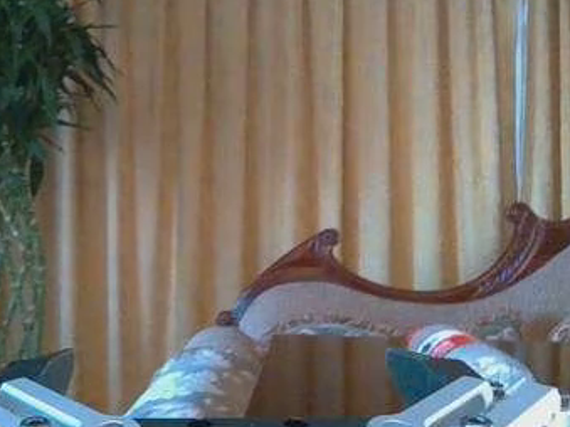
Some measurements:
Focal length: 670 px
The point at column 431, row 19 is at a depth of 2.56 m.
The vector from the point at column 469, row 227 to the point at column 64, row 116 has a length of 1.61 m.
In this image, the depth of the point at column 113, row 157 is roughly 2.60 m.
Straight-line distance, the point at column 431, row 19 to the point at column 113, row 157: 1.33 m.
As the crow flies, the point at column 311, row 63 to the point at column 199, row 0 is 0.51 m.
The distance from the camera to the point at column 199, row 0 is 2.58 m.
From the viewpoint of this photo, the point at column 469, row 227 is 2.55 m away.
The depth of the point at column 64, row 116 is 2.52 m.
